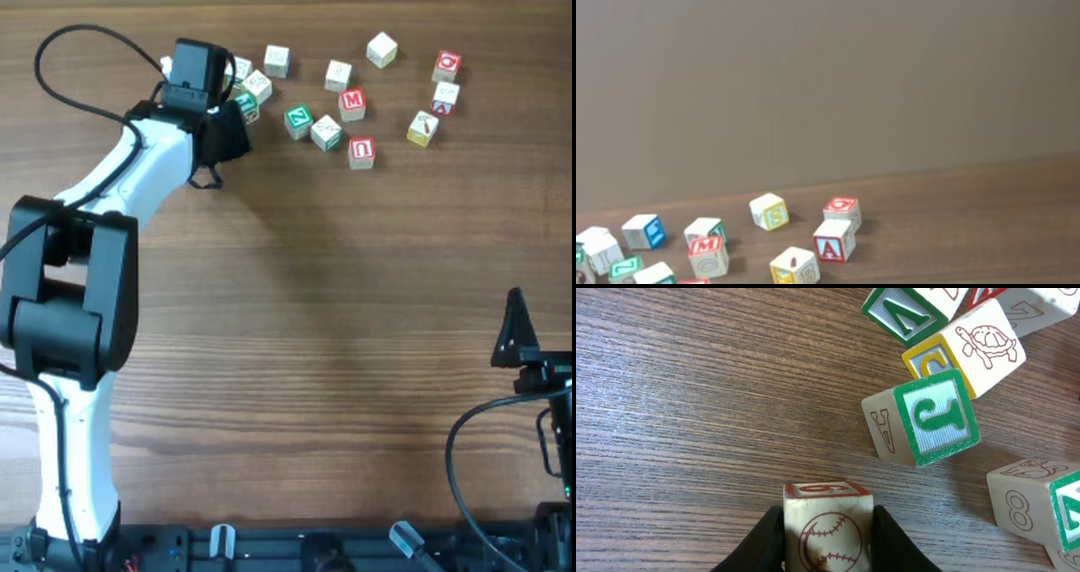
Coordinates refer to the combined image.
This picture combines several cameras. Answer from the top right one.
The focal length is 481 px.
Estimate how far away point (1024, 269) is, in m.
0.41
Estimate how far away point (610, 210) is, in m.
0.67
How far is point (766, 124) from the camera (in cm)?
60.9
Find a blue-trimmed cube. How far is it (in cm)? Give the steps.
Position in the image: (647, 231)
Edges: (622, 232), (666, 232)
Size in the image = 666 - 622 = 44 px
True size: about 4.7 cm
Distance from the camera = focal length * true size / size in the image = 481 * 4.7 / 44 = 51.4 cm
